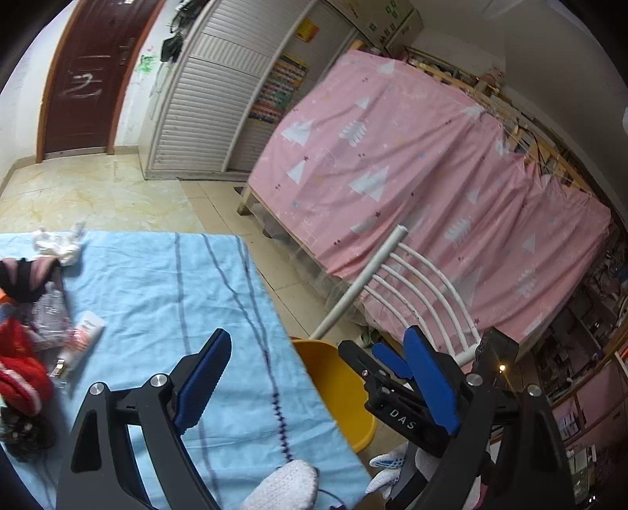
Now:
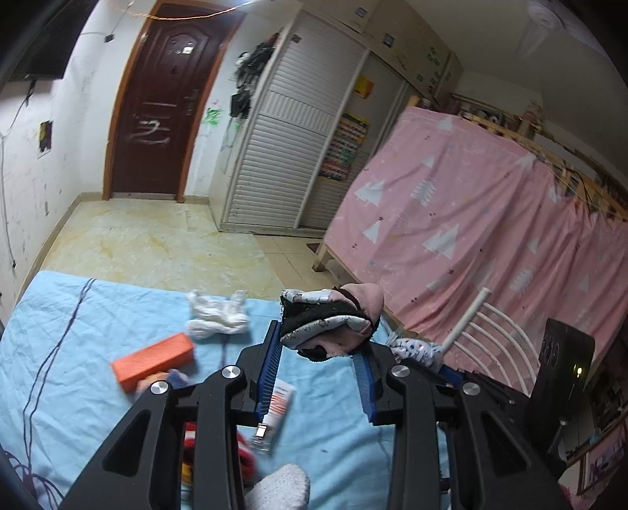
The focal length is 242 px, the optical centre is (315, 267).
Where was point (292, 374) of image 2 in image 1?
[108, 308]
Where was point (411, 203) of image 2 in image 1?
[339, 143]
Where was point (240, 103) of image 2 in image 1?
[170, 47]
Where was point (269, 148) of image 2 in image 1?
[198, 91]
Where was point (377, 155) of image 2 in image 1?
[309, 95]
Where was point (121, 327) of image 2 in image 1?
out of view
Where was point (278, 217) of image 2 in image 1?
[205, 161]
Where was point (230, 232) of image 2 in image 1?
[156, 179]
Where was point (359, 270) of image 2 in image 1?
[281, 211]
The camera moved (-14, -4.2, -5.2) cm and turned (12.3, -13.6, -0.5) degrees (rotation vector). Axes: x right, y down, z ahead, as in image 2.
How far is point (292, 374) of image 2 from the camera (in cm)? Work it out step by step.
Same point in image 1: (108, 308)
Lens distortion: too large to triangulate
Depth ≈ 26.2 cm
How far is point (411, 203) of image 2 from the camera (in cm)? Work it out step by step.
Same point in image 1: (339, 143)
Lens distortion: too large to triangulate
Depth ≈ 140.5 cm
